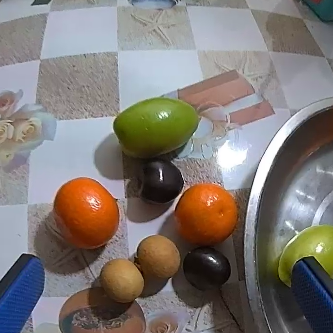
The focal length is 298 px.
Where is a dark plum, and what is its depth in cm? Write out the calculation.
Location: (206, 267)
Edges: (182, 269), (230, 269)
Apparent size = 230 - 182 = 48 px
Actual size ≈ 2.7 cm
Depth = focal length * actual size / apparent size = 298 * 2.7 / 48 = 16.8 cm
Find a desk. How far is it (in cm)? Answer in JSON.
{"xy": [83, 46], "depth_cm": 23.2}
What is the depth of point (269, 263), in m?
0.176
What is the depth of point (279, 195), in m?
0.193
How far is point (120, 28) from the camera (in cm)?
24.3
